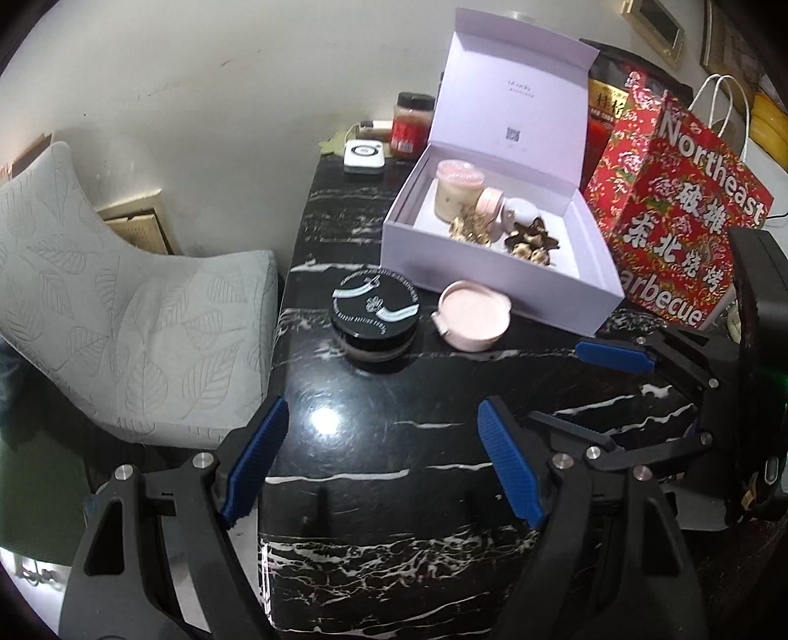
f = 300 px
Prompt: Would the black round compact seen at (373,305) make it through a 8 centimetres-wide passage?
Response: Yep

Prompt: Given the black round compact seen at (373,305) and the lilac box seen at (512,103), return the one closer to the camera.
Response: Weighing the black round compact seen at (373,305) against the lilac box seen at (512,103) for camera distance, the nearer is the black round compact.

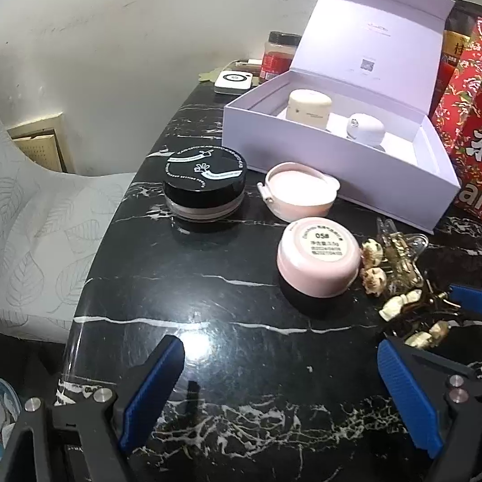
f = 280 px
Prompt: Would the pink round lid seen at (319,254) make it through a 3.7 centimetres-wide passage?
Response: Nope

